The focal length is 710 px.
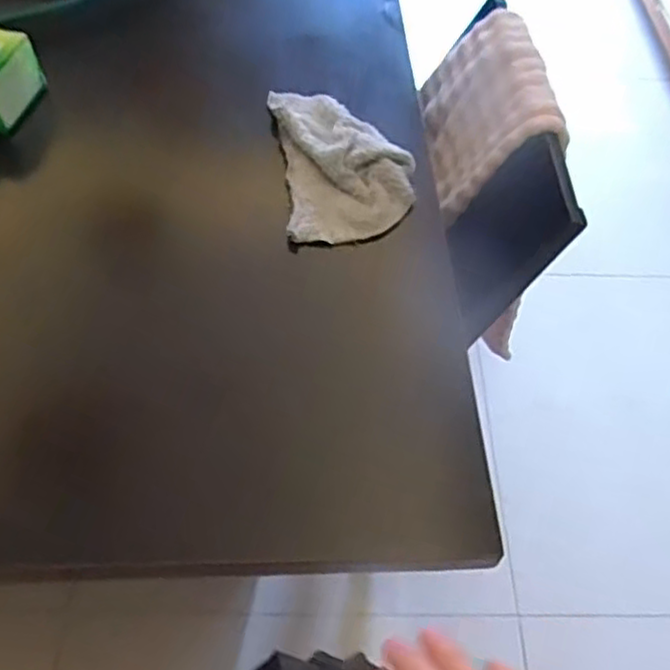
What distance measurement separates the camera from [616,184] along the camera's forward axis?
188.4cm

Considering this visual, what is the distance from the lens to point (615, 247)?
1.84m

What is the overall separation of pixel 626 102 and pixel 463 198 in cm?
150.0

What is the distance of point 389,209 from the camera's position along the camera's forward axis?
734 millimetres

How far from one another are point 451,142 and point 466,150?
1.67 inches

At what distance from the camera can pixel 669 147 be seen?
1.98 metres

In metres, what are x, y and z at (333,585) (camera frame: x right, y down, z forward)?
(-0.003, 0.441, 1.259)

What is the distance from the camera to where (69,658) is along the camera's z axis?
1.18 metres

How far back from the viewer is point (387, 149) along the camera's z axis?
75.5 cm

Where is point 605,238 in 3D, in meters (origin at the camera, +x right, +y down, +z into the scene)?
(0.698, -0.249, 1.843)

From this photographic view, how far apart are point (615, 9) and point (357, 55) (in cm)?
188.8

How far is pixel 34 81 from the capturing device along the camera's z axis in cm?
79.8

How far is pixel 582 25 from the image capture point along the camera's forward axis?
91.93 inches

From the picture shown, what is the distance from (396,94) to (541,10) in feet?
5.76

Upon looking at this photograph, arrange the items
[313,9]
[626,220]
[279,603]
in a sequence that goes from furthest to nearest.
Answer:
1. [626,220]
2. [279,603]
3. [313,9]

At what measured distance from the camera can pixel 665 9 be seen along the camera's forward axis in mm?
2403

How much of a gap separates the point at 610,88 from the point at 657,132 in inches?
8.73

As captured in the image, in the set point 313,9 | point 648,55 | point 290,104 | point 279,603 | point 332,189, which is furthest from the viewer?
point 648,55

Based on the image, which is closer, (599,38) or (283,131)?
(283,131)

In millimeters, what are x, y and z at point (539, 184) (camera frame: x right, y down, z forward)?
(228, -168, 795)

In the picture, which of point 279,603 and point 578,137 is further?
point 578,137

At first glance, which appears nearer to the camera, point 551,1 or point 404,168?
point 404,168

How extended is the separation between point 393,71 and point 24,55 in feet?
1.40
